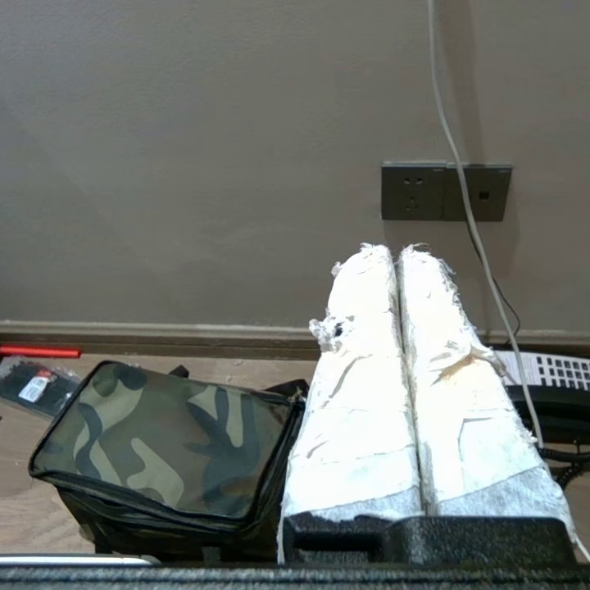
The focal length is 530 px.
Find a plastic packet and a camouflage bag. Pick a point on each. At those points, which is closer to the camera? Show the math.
Plastic packet: pixel (35, 383), depth ≈ 96.9 cm
Camouflage bag: pixel (166, 445), depth ≈ 67.5 cm
Compare the depths: 67.5 < 96.9
Closer: camouflage bag
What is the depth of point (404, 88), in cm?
64.6
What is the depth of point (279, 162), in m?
0.730
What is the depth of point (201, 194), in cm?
77.3
